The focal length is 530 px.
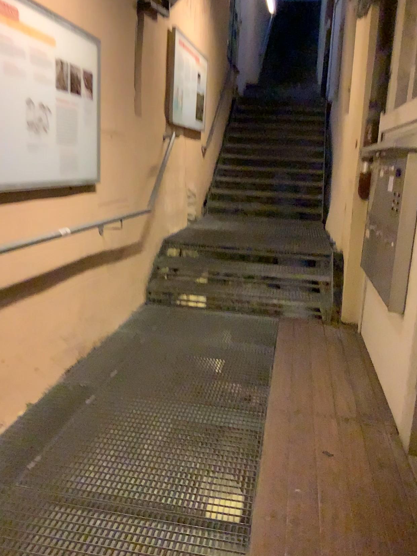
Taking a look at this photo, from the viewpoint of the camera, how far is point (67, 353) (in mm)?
3264

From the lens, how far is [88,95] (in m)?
3.32

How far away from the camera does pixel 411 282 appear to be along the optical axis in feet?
8.18

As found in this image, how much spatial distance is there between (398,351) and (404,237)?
1.85 ft

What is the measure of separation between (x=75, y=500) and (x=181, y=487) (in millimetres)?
419

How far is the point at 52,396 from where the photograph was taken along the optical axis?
9.43 feet

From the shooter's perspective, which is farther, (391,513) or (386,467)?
(386,467)

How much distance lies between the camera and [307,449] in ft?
8.22

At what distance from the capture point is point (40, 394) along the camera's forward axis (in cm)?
287

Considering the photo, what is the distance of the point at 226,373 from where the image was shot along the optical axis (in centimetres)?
335

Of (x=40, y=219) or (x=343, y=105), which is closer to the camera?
(x=40, y=219)

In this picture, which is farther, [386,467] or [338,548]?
[386,467]

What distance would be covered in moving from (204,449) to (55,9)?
7.87ft

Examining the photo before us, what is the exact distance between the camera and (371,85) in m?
4.08

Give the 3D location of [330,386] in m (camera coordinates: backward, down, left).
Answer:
(-3.25, 0.65, -0.74)

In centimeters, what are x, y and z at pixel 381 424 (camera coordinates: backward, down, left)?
(-278, 75, -89)

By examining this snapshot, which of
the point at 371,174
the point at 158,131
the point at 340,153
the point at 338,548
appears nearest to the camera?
the point at 338,548

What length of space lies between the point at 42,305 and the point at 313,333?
218 cm

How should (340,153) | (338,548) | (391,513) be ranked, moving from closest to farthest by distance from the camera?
(338,548) → (391,513) → (340,153)

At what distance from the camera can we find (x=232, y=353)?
3.70 m

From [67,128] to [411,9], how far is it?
2154 millimetres

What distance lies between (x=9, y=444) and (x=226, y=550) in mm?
1110

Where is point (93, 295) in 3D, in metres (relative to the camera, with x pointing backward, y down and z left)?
(-3.64, 0.12, 0.79)
